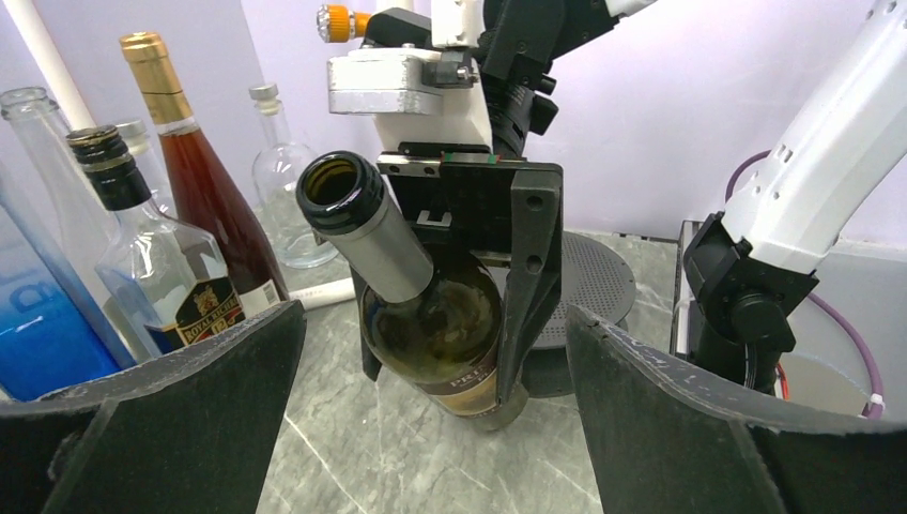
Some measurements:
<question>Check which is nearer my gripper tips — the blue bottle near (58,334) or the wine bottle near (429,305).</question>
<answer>The wine bottle</answer>
